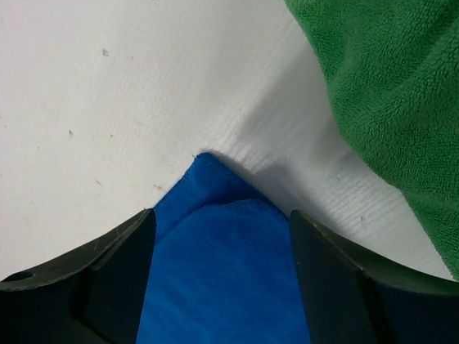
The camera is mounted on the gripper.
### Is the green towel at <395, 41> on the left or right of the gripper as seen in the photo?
right

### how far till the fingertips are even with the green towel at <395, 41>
approx. 1.5 cm

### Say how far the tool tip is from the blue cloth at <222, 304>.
approx. 12.7 cm

